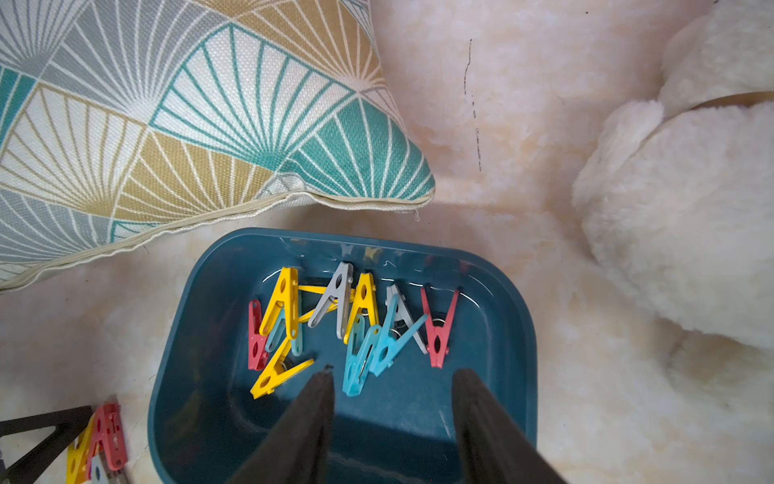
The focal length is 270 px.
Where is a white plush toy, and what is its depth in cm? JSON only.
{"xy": [673, 188], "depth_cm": 13.0}
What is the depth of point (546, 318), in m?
0.211
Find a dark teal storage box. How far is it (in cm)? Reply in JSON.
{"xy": [208, 422], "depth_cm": 21.4}
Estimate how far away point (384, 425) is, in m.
0.212
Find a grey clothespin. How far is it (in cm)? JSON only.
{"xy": [401, 315], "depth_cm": 22.0}
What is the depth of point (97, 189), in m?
0.176
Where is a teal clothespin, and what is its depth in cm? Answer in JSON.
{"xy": [388, 343], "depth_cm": 20.5}
